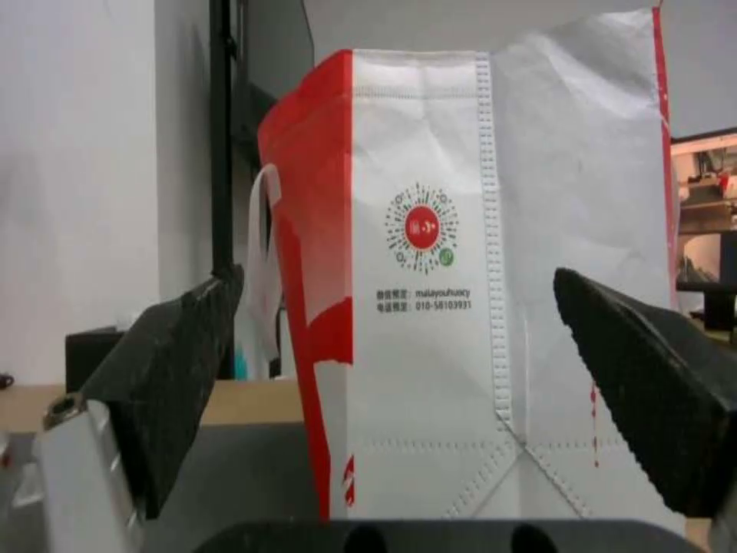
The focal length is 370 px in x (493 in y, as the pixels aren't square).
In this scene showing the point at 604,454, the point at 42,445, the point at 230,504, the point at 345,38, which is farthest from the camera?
the point at 345,38

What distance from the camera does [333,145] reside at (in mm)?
257

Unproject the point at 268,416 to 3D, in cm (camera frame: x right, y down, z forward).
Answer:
(-16.2, 17.1, 60.4)

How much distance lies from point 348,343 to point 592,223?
0.16 m

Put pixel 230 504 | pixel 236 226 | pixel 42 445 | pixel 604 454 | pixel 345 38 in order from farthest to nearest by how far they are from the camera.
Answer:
pixel 345 38
pixel 236 226
pixel 230 504
pixel 604 454
pixel 42 445

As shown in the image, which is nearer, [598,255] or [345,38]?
[598,255]

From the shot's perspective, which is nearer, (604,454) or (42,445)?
(42,445)

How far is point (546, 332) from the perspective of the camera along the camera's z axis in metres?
0.22

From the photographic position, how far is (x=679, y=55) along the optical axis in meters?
2.79

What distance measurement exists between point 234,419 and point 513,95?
0.54 metres

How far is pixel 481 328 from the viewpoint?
0.743 ft

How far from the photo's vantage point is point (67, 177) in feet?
2.70

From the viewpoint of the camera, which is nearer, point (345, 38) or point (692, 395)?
point (692, 395)

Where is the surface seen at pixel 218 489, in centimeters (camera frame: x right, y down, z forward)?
(-16.4, 17.5, 40.5)

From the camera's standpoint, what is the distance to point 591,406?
0.22 m

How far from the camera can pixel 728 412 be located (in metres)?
0.07

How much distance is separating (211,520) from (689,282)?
4.494 ft

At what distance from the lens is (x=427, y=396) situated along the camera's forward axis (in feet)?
0.74

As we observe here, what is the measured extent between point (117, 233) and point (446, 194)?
844 millimetres

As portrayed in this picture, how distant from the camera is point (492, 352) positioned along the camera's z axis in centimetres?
22.4

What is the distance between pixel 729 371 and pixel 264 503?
0.39 meters

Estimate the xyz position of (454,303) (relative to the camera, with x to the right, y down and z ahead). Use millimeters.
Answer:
(53, 13, 229)

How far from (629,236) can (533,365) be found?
83 millimetres
